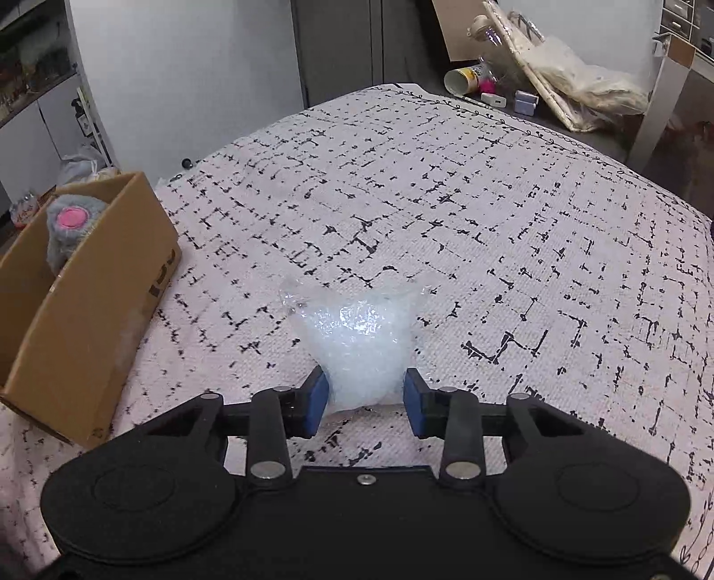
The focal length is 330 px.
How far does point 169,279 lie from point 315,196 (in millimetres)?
154

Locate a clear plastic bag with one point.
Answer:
(357,330)

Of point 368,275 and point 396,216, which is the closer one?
point 368,275

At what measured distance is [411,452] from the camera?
15.3cm

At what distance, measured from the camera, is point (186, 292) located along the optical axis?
0.247 meters

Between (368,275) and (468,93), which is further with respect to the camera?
(468,93)

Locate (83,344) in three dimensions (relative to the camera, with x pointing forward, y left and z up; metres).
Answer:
(0.152, 0.178, -0.032)

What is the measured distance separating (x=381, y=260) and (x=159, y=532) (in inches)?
8.75

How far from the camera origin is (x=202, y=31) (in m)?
0.855

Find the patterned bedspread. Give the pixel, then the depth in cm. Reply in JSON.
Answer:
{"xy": [513, 214], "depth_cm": 27.1}

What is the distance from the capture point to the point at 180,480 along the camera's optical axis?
0.047m

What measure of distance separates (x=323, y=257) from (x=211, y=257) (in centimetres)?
10.5

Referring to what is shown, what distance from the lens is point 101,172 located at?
36.55 inches

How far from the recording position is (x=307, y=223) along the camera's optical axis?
277 mm

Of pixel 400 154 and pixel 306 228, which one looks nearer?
pixel 306 228

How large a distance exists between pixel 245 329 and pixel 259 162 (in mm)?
231

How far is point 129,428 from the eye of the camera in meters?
0.172

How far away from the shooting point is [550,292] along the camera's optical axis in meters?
0.212

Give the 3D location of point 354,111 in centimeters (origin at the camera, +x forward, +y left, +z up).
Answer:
(44.1, 1.7, 26.9)
